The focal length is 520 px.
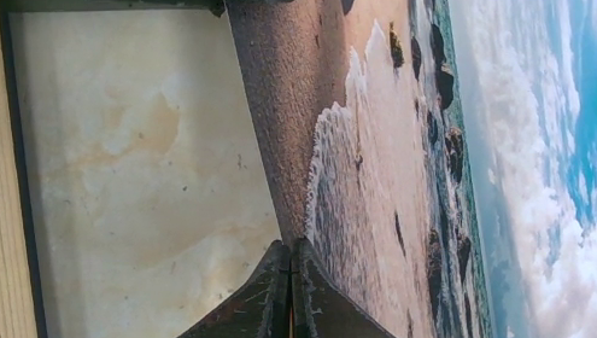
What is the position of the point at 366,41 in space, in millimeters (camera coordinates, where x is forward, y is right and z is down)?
(199, 26, -48)

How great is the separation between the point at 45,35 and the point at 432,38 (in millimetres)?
148

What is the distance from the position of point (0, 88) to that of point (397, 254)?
15.2 centimetres

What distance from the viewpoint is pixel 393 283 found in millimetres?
211

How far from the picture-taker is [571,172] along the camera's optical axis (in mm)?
249

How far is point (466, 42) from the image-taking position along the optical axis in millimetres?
227

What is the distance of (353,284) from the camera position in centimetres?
20.0

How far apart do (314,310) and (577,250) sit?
0.21 m

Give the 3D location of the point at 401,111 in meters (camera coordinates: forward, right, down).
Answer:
(0.210, 0.042, -0.023)

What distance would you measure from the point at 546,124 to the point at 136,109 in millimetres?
184

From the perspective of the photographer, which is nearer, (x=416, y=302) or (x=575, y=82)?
(x=416, y=302)

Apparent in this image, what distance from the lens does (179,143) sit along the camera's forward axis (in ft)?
0.63

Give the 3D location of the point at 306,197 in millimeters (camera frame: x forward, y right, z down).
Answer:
(183, 3, 10)

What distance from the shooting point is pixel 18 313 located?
161 millimetres

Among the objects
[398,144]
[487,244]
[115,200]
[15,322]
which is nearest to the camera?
[15,322]

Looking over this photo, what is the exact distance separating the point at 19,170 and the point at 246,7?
0.09 m

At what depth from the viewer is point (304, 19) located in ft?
0.60

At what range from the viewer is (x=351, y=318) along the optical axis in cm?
8.9

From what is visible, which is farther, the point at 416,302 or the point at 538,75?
the point at 538,75

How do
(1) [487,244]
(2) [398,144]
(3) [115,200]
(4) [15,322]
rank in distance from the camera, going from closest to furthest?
(4) [15,322]
(3) [115,200]
(2) [398,144]
(1) [487,244]

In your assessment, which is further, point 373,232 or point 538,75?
point 538,75

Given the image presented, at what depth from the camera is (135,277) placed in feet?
0.62

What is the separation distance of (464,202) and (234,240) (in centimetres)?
10.3
